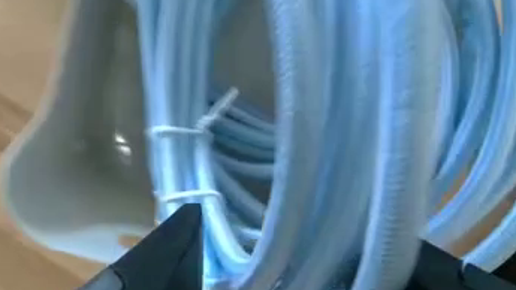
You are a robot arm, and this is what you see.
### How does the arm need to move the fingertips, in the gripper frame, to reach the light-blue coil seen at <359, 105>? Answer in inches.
0.4 in to the right, 1.4 in up, 0.8 in back.

